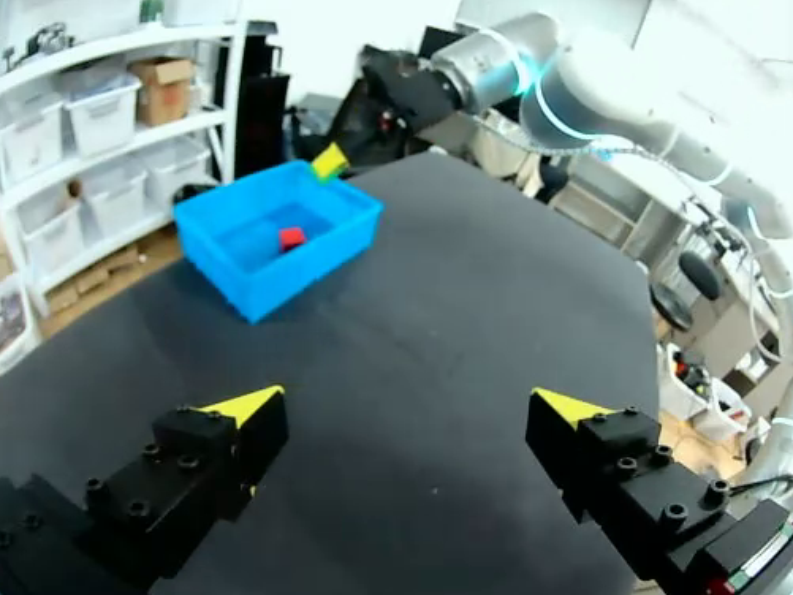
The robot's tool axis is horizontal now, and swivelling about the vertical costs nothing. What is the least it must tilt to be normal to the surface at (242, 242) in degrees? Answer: 87°
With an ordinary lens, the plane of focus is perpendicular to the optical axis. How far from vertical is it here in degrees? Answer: 43°
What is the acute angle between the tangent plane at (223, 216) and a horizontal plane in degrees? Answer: 85°
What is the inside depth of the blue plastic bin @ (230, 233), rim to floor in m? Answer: 0.068 m
